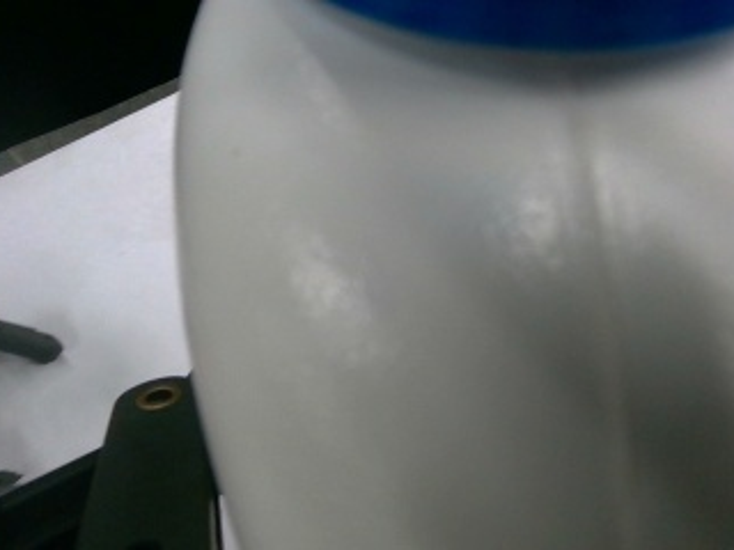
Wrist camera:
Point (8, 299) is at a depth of 378 mm.
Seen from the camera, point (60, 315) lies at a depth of 370 mm.
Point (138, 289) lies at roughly 382 mm from the camera.
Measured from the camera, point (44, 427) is 322 mm away.
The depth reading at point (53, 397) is 334 mm.
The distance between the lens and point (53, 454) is 312 mm.
